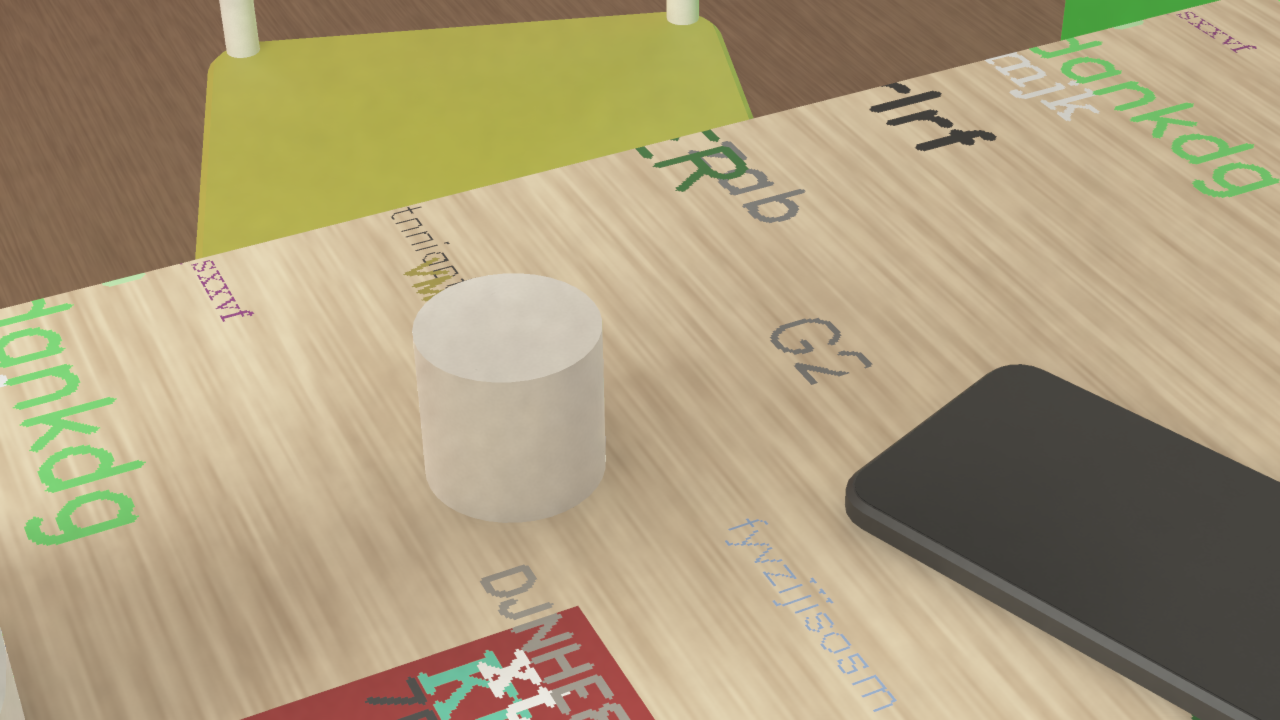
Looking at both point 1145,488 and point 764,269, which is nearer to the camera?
point 1145,488

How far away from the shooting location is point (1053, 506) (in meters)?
0.469

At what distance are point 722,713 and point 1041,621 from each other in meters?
0.075

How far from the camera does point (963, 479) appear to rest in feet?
1.565

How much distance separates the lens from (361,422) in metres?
0.511

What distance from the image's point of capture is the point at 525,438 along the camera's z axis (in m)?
0.464

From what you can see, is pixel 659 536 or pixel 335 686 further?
pixel 659 536

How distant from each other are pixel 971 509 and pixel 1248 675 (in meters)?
0.075

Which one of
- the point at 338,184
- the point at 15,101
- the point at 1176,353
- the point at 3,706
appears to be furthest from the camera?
the point at 15,101

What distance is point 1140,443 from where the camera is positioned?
0.487 meters

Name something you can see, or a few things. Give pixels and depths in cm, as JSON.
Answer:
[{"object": "cylinder", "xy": [511, 396], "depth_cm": 45.6}]

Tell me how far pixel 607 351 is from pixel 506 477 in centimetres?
7.4

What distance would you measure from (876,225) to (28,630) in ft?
0.869

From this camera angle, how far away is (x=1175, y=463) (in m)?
0.481

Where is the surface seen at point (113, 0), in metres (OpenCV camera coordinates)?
(-0.744, -0.508, 2.840)

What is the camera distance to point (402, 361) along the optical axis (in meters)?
0.532

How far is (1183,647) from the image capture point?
431mm

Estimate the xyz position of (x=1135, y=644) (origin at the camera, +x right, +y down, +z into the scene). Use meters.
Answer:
(0.106, 0.061, 0.431)
